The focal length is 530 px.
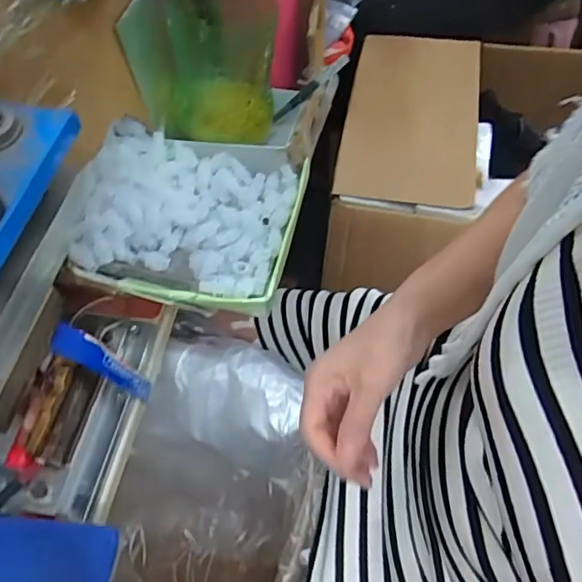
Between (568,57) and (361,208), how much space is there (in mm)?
650

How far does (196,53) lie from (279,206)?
17.6 centimetres

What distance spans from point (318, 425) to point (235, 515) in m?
0.416

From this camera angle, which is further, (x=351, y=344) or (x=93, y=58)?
(x=93, y=58)

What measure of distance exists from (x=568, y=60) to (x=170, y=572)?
121.9 centimetres

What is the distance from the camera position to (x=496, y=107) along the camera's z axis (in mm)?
1141

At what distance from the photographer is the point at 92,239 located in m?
0.511

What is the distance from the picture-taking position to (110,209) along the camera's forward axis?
1.709 ft

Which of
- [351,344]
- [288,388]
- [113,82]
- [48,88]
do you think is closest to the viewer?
[351,344]

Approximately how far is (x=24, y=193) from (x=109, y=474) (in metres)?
0.271

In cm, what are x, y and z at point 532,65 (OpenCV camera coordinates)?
(50.9, -47.5, 111.9)

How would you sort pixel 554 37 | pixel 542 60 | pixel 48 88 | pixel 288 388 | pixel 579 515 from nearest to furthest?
1. pixel 579 515
2. pixel 48 88
3. pixel 288 388
4. pixel 542 60
5. pixel 554 37

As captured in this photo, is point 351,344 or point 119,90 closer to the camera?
point 351,344

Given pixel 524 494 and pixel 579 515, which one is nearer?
pixel 579 515

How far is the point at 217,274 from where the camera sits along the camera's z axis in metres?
0.513

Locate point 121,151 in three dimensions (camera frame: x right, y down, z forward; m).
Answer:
(-0.165, -0.135, 0.516)

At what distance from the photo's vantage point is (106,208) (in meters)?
0.519

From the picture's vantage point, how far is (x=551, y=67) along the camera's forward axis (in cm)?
113.6

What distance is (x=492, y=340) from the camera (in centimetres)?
30.3

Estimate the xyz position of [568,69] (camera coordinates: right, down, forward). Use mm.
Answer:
(600, -479, 1148)

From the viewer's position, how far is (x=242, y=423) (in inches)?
22.90

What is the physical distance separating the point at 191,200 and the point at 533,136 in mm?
921

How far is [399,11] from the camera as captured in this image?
1.126m
